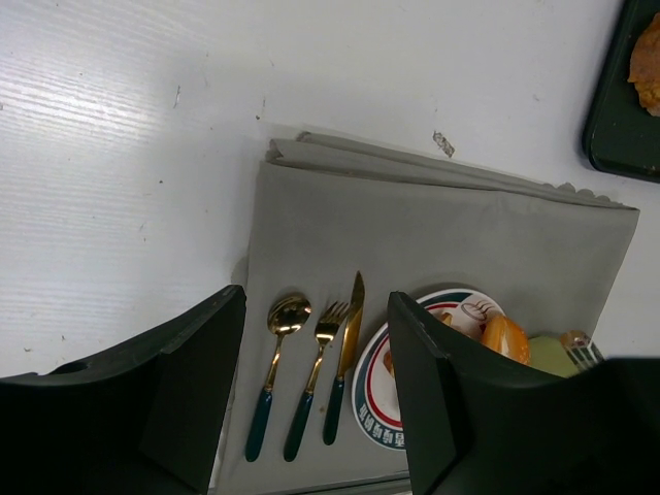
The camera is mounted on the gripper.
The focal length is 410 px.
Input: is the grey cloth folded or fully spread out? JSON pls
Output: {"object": "grey cloth", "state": "folded"}
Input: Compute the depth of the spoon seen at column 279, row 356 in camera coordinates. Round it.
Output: 38 centimetres
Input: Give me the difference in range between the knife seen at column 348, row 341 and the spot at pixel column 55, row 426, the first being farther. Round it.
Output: 35 centimetres
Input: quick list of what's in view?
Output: A spoon, fork and knife, a patterned round plate with items on it, a grey cloth, a dark tray with a brownish item, a partly hidden greenish object and metal tines at the right, and black gripper fingers, all over a white table.
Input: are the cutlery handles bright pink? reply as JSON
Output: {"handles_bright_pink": false, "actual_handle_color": "dark green/teal"}
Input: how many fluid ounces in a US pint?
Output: A US pint is 16 US fluid ounces.
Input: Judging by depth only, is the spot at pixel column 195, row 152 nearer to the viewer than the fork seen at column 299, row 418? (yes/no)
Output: yes
